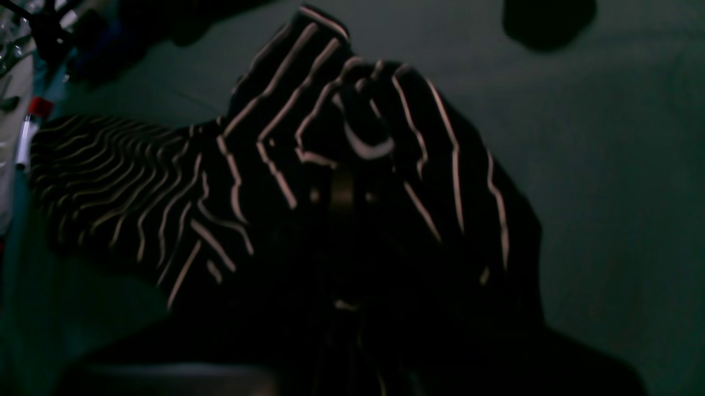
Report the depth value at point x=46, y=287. Roughly 38.9 cm from the viewpoint.
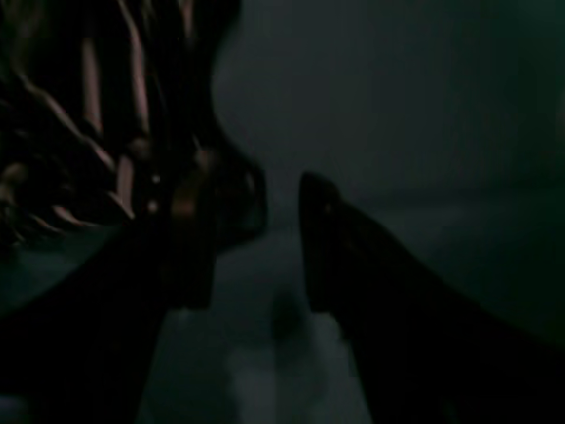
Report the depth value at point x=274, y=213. Roughly 20.0 cm from the viewpoint.
